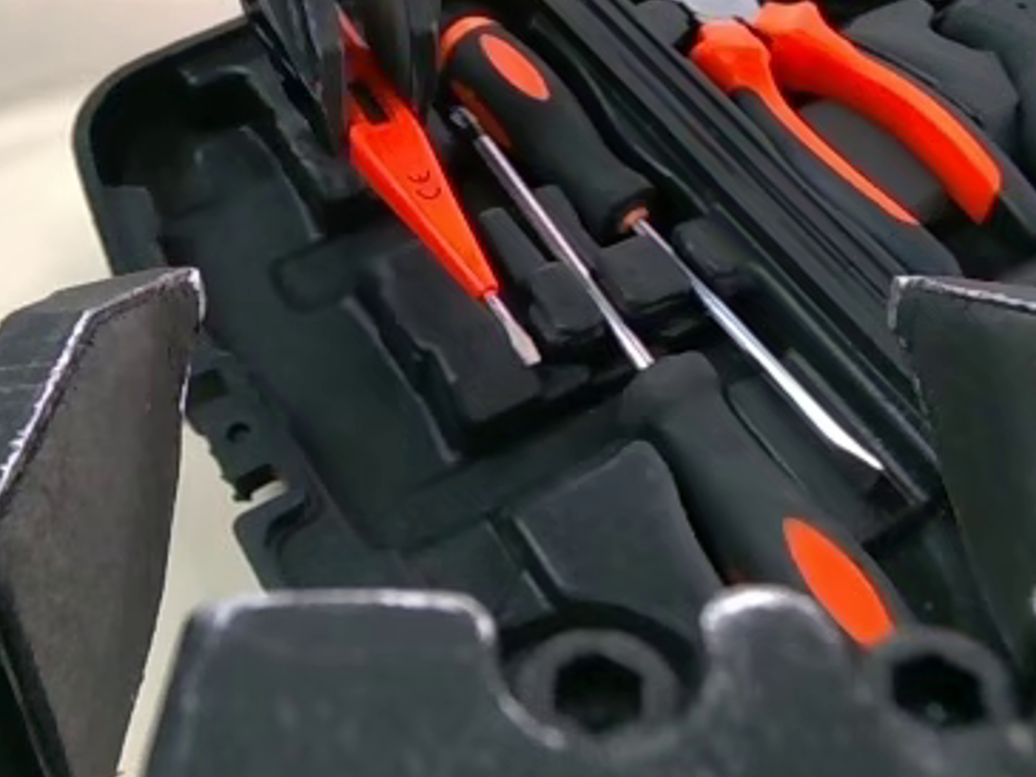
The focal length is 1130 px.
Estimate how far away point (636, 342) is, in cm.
25.5
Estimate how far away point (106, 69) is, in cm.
34.1
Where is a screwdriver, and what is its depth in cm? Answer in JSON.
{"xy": [755, 519], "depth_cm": 22.4}
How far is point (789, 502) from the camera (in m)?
0.226
